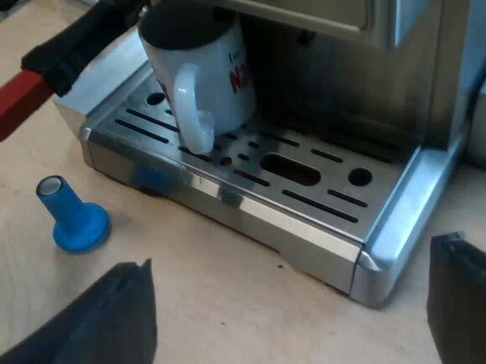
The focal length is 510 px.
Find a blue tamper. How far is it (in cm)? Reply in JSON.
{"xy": [75, 220], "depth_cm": 45.0}
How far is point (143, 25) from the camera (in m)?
0.413
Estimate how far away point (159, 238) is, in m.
0.465
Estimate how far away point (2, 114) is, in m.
0.297
